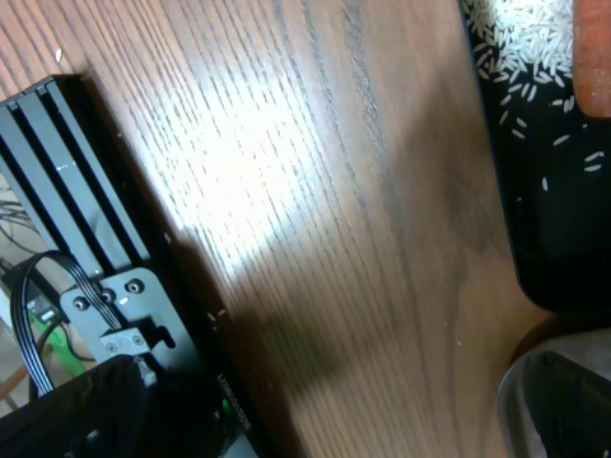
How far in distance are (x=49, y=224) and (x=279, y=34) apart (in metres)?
0.166

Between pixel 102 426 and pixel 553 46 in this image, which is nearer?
pixel 102 426

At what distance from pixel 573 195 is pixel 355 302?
12.8cm

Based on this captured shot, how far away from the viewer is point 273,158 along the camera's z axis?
224 mm

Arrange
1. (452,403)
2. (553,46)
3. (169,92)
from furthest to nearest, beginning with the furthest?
1. (452,403)
2. (169,92)
3. (553,46)

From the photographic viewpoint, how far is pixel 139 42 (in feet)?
0.712

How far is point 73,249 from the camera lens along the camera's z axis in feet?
0.797

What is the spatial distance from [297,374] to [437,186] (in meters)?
0.151

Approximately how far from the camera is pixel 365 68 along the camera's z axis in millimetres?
199

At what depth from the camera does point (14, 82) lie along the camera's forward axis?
23.9 centimetres

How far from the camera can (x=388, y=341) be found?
248 mm

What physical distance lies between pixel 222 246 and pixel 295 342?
0.251ft

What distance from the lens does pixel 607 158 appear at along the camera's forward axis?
7.39 inches

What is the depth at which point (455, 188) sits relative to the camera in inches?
8.24

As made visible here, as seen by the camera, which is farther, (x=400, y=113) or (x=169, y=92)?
(x=169, y=92)

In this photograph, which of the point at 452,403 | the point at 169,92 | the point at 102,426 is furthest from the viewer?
the point at 452,403

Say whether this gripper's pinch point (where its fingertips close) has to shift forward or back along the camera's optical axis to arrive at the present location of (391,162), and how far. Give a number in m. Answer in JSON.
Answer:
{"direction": "forward", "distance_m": 0.117}

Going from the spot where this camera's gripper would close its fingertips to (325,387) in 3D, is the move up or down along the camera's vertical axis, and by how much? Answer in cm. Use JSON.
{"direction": "down", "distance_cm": 7.0}

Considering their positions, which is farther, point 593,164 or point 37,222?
point 37,222

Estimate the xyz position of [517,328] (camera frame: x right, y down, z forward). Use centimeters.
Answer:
(12.2, 5.7, 22.9)

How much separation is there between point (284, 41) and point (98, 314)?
175 mm

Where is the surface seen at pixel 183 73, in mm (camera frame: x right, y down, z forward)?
(-63, -81, 218)

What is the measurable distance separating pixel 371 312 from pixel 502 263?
79mm

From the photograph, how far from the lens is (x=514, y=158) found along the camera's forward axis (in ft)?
0.643

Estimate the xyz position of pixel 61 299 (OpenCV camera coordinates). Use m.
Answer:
(-0.133, 0.039, 0.233)

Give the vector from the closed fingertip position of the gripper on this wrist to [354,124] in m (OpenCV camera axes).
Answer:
(0.020, -0.087, 0.114)

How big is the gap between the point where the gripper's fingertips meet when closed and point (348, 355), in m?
0.170
